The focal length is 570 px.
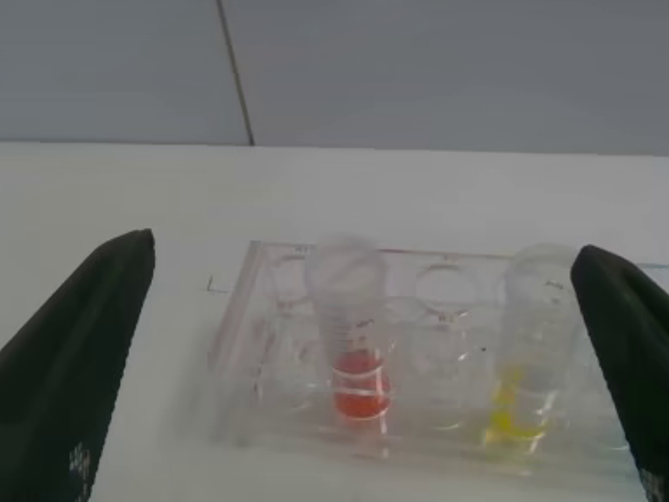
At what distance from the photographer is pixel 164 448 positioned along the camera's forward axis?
293 millimetres

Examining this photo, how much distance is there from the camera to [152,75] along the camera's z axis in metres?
0.436

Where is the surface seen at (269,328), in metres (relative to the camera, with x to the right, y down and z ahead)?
(-0.040, 0.048, 0.345)

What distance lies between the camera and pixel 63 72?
44.5 cm

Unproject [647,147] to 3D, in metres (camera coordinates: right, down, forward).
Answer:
(0.225, -0.074, 0.417)

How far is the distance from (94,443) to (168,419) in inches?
9.28

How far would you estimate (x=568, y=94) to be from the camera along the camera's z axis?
399mm

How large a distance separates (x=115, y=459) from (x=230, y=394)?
0.069 metres

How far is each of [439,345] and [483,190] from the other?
0.146 m

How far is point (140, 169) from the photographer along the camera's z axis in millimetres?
467

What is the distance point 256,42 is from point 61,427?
1.217 ft

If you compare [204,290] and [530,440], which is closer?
[530,440]

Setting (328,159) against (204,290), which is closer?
(204,290)

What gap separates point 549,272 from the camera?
0.215 meters

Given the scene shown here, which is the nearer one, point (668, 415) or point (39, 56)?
point (668, 415)

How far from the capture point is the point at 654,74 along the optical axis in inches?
14.94

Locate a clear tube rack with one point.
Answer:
(415, 380)

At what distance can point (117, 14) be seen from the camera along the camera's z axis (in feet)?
1.332
